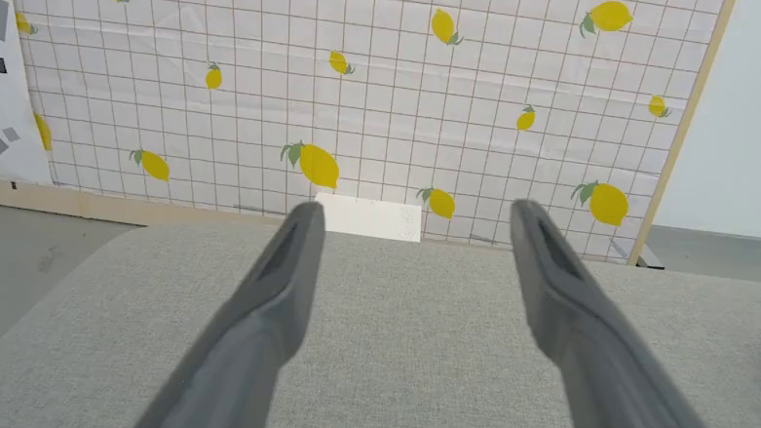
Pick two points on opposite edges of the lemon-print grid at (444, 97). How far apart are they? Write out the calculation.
Actual size ≈ 122.7 cm
Endpoints: (22, 43), (676, 127)
Size in pixels = √((676 - 22)² + (127 - 43)²) = 659 px
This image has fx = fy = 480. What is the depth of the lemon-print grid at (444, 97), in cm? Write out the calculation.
Distance from the camera = focal length · actual size / size in pixels = 480 · 122.7 / 659 = 89.4 cm
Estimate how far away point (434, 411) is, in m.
0.28
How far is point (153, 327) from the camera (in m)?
0.33
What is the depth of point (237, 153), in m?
0.94
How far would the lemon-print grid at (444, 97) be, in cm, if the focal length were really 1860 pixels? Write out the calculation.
Distance from the camera = focal length · actual size / size in pixels = 1860 · 122.7 / 659 = 346.3 cm
